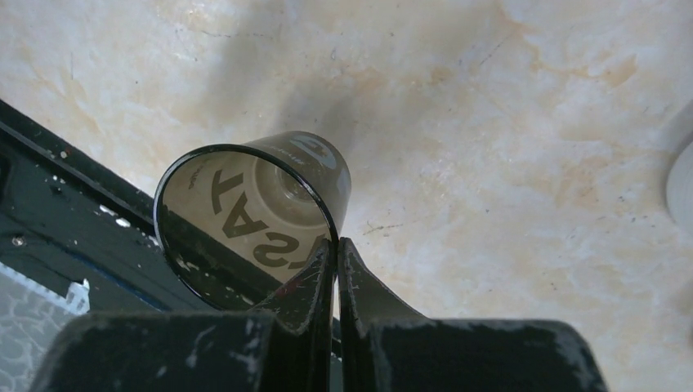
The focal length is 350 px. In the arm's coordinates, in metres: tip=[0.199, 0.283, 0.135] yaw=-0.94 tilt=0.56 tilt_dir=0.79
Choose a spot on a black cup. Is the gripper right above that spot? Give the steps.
Black cup: pixel (251, 199)
Where the gripper would land: (355, 175)
Error right in the image ≈ -0.060 m
Error up in the image ≈ -0.002 m
Image right, in the arm's axes = (cos(yaw), sin(yaw)) = (cos(-0.94), sin(-0.94)) = (0.590, -0.808)
Image up, in the arm's axes = (-sin(yaw), cos(yaw)) = (0.808, 0.590)
Move = error right · image right + error up · image up = -0.060 · (0.590, -0.808) + (-0.002) · (0.808, 0.590) = (-0.037, 0.047) m
Goal = tip + move = (0.199, 0.283) + (-0.037, 0.047) = (0.162, 0.330) m
Distance to move = √((-0.037)² + 0.047²) = 0.060 m
Lined up (within 0.02 m)? 0.060 ≥ 0.02, so no
